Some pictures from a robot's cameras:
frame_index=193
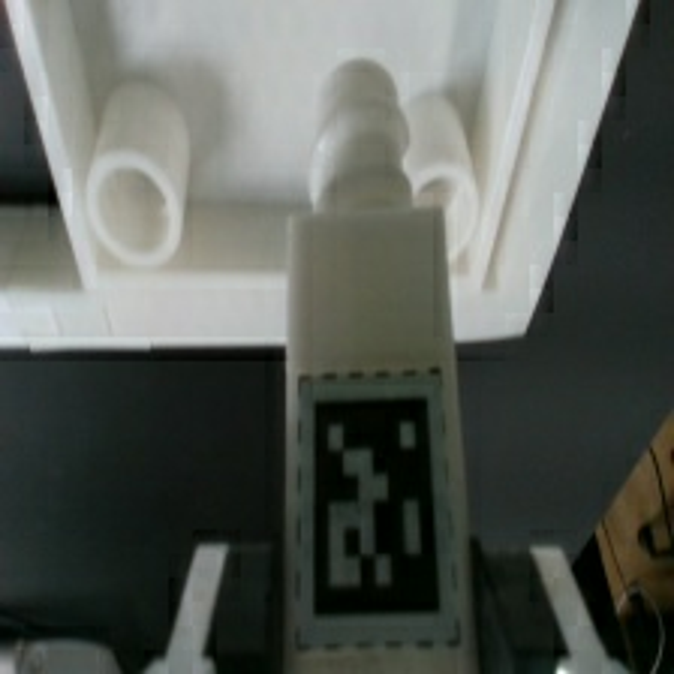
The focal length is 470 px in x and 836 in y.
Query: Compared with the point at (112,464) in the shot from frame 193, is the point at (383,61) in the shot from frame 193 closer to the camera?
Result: yes
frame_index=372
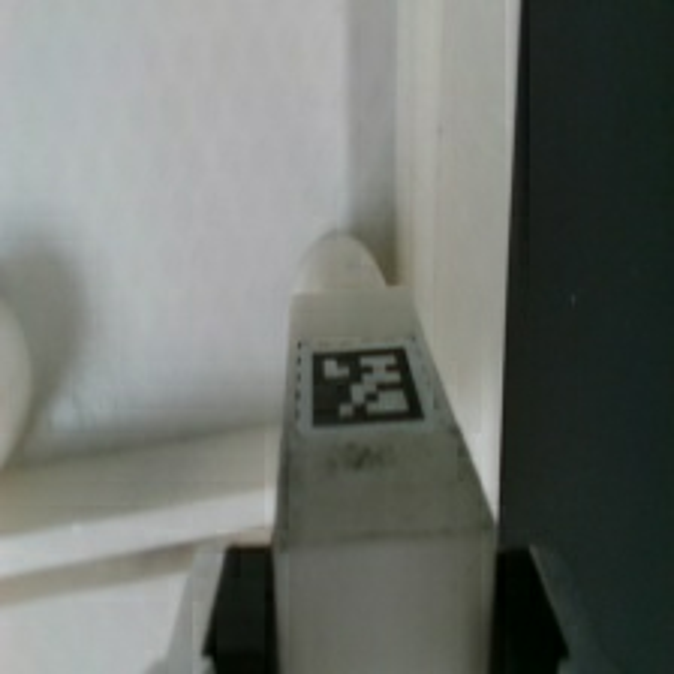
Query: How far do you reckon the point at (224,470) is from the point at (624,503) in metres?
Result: 0.154 m
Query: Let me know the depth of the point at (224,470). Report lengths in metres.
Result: 0.150 m
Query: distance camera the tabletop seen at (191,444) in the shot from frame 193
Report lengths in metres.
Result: 0.286 m
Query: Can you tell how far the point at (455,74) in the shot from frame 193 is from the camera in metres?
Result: 0.187 m
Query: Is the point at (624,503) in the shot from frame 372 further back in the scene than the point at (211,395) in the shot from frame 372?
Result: yes
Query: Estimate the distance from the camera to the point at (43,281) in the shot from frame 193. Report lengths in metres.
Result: 0.194 m
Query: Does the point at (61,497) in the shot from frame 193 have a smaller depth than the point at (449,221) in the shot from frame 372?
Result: no
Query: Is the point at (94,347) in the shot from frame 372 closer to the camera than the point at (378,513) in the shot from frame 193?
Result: no
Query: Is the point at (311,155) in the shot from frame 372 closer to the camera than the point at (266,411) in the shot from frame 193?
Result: yes
